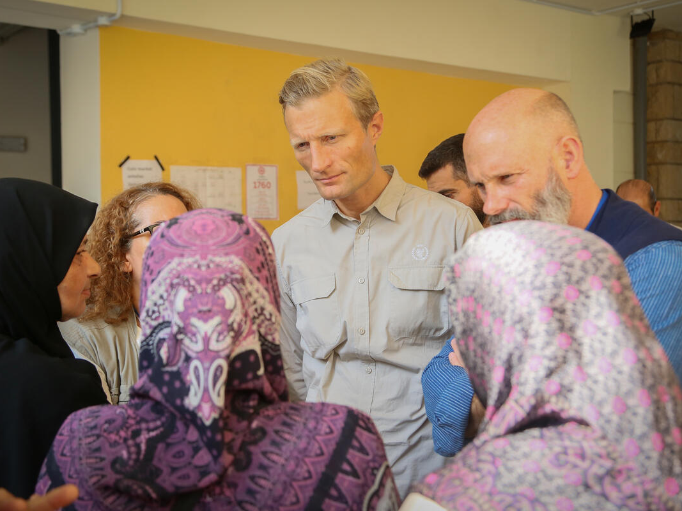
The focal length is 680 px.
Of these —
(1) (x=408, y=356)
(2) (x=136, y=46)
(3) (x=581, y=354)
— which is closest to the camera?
(3) (x=581, y=354)

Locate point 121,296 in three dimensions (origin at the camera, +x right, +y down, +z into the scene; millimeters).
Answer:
(-735, 136, 2280)

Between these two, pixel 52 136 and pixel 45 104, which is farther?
pixel 45 104

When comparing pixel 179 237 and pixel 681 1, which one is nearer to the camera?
pixel 179 237

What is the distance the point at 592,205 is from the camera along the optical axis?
1.56m

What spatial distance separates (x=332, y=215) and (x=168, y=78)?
99.1 inches

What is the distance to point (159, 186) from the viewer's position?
2.49 metres

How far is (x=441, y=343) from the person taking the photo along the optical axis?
1.97 metres

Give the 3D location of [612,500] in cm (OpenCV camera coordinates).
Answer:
(37, 33, 92)

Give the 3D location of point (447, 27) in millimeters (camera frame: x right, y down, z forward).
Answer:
(805, -1724, 5138)

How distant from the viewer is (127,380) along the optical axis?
2122 mm

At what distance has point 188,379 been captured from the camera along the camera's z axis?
100 centimetres

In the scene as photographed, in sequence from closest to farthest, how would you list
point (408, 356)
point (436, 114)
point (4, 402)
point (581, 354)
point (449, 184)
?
point (581, 354) < point (4, 402) < point (408, 356) < point (449, 184) < point (436, 114)

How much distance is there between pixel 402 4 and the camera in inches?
193

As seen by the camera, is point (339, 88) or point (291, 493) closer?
point (291, 493)

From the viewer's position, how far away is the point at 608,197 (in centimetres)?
154

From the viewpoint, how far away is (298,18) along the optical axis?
444 cm

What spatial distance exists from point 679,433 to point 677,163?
6.02m

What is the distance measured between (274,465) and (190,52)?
366cm

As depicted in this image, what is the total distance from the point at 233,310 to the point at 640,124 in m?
6.07

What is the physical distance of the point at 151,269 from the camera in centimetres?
109

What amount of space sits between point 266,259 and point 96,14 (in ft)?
10.3

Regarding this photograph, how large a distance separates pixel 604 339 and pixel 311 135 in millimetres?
1210
